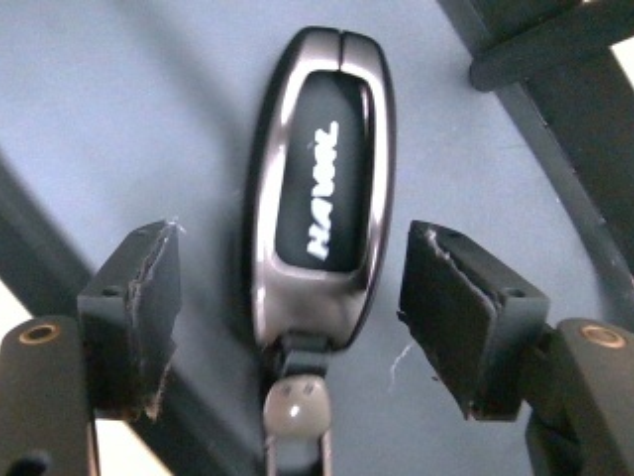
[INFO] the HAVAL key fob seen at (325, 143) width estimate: 3.8 cm.
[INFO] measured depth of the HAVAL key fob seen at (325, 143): 12.4 cm.
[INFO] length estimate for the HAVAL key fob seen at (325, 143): 8.8 cm.
